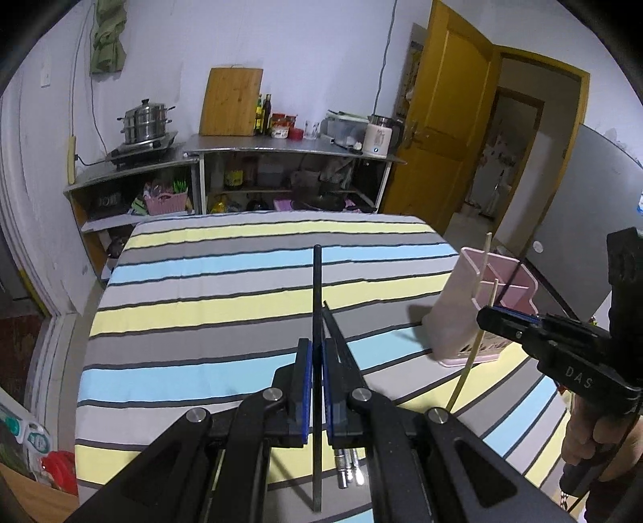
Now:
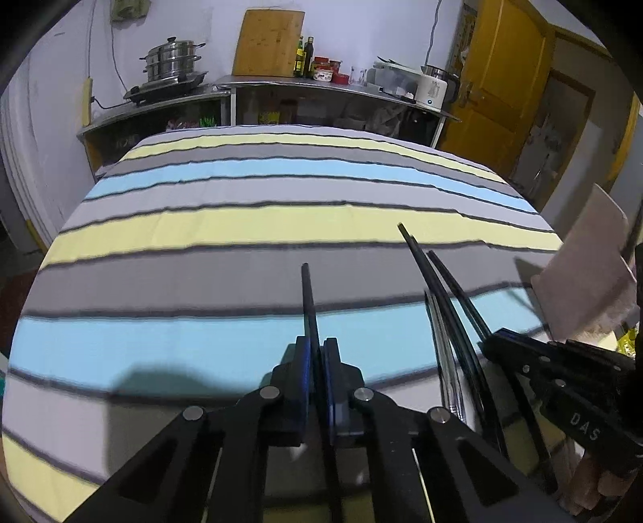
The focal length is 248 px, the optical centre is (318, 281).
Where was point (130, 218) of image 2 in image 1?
[156, 304]
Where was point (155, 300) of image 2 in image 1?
[188, 355]
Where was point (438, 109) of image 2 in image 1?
[384, 155]
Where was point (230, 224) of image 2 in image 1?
[219, 310]
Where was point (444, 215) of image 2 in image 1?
[352, 285]
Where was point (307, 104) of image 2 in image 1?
[266, 162]
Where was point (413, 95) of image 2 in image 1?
[361, 145]
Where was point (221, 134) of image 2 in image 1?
[199, 226]
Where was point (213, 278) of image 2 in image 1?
[216, 342]
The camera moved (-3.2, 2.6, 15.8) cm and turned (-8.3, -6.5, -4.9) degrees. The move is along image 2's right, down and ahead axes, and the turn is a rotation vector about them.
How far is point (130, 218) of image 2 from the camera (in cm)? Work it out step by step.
Same point in image 1: (156, 304)
Lens distortion: too large to triangulate
Depth by eye ≈ 17.0 cm
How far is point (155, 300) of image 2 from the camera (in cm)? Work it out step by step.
Same point in image 1: (188, 355)
Lens distortion: too large to triangulate
Depth by eye ≈ 12.8 cm
